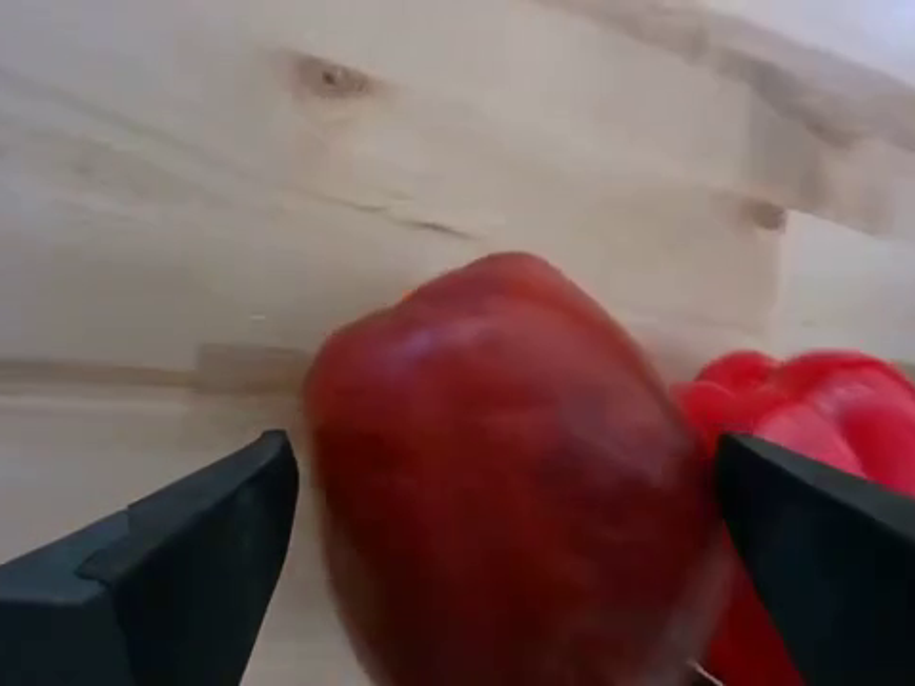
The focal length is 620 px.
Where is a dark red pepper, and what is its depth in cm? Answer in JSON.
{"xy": [504, 475], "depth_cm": 8.6}
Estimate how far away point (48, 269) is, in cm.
11.8
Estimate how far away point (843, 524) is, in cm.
7.5
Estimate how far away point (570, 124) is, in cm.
16.5
